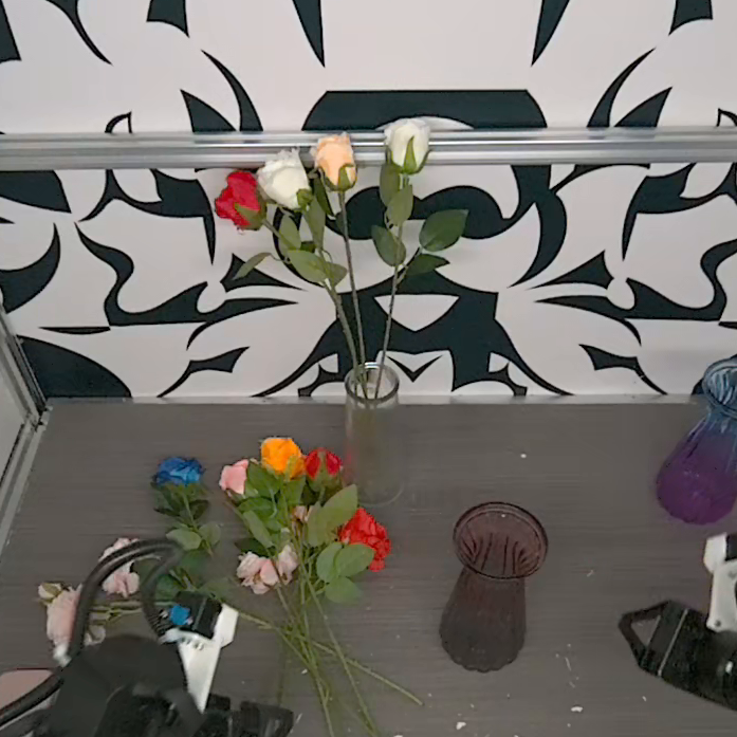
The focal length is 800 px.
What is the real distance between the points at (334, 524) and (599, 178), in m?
0.555
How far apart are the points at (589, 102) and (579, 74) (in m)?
0.034
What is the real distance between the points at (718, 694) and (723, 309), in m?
0.719
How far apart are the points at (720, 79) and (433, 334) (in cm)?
48.0
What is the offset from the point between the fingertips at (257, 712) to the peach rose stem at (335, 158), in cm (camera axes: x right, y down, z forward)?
5.7, -55.8, 19.0
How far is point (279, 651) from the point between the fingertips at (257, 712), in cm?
25.6
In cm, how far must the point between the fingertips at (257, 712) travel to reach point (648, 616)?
35.9
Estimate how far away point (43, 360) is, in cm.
122.0
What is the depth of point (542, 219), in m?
1.058
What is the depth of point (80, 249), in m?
1.080
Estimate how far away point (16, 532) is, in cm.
111.6
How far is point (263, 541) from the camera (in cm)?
100.8
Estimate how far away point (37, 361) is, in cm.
122.1
